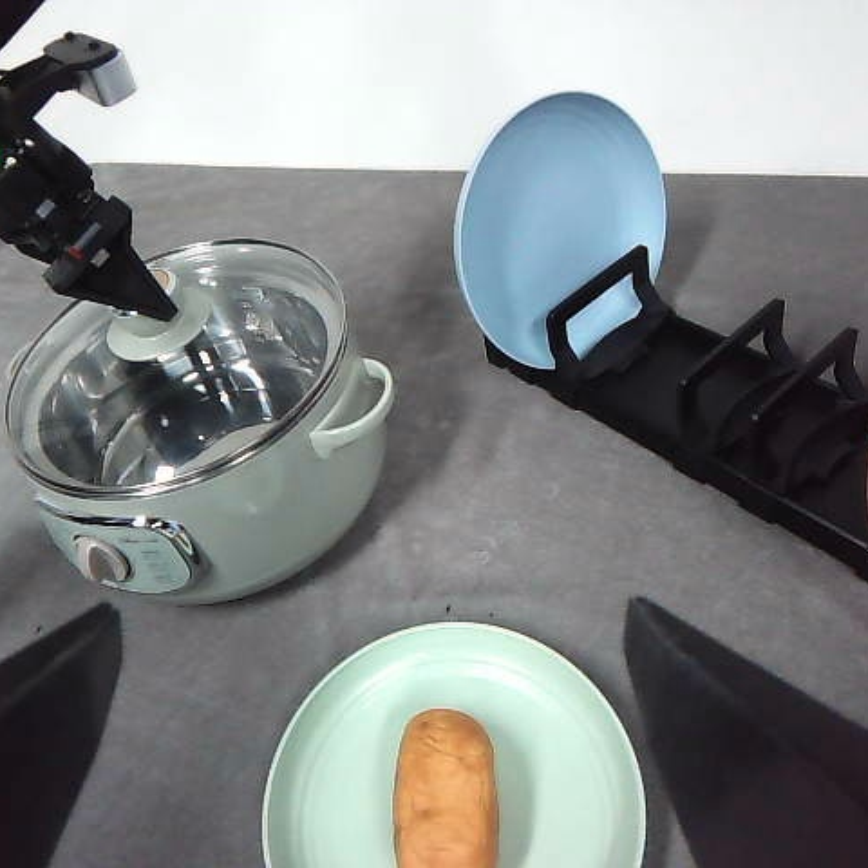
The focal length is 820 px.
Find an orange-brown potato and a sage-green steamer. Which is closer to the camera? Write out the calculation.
Orange-brown potato: at (443, 789), depth ≈ 40.5 cm
Sage-green steamer: at (266, 527), depth ≈ 50.9 cm
Depths: 40.5 < 50.9
Closer: orange-brown potato
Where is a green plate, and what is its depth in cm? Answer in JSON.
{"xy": [320, 776], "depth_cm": 46.7}
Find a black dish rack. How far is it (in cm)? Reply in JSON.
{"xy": [718, 407], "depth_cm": 58.1}
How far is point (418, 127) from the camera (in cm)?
90.7
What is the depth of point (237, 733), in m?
0.508
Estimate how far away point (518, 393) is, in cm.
65.8
